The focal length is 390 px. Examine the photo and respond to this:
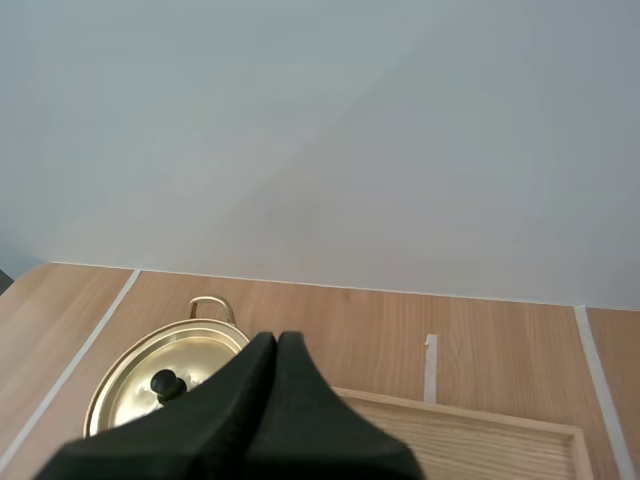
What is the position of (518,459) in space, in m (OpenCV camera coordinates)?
(0.175, 0.192, 0.342)

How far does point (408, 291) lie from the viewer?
0.500 metres

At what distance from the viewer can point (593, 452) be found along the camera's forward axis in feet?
1.127

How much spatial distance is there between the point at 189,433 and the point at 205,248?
0.496m

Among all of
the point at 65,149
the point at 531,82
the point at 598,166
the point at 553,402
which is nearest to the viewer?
the point at 531,82

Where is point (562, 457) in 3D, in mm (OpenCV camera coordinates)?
(211, 188, 337)

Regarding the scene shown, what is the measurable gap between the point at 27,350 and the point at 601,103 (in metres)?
0.709

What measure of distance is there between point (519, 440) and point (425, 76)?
33.1cm

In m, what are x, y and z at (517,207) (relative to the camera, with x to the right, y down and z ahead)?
(0.188, -0.035, 0.372)

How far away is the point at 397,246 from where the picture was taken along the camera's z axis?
447 mm

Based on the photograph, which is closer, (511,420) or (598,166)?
(598,166)

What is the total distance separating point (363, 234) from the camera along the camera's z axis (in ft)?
1.457

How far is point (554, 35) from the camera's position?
0.265 m

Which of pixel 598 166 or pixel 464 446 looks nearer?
pixel 598 166

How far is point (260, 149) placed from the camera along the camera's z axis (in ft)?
1.280

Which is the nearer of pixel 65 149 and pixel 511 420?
pixel 511 420

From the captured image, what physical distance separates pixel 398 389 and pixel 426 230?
0.569ft

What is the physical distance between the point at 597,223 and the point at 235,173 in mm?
365

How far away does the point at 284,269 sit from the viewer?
528 millimetres

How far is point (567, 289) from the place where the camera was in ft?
1.424

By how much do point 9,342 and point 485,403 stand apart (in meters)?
0.629

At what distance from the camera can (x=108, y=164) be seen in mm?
454

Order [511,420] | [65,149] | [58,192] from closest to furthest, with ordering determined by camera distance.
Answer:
1. [511,420]
2. [65,149]
3. [58,192]
